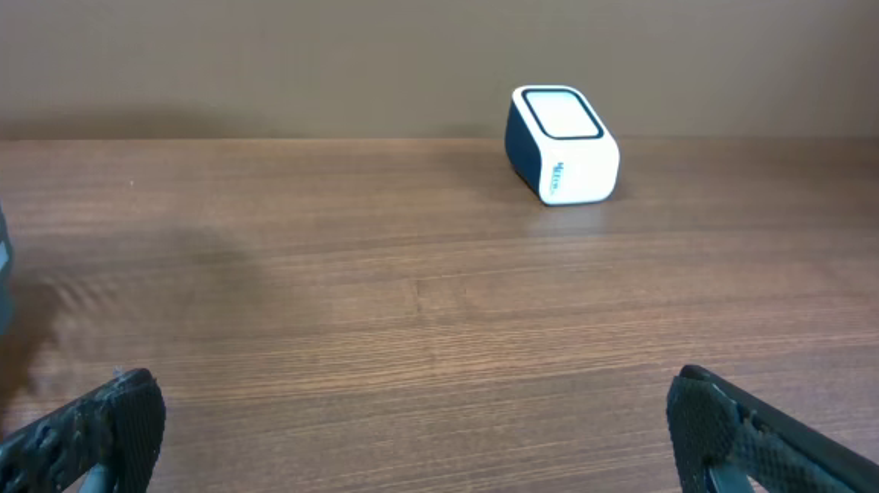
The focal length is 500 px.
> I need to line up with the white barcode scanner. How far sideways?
13.6 centimeters right.
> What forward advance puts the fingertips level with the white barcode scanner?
Around 39.2 centimeters.
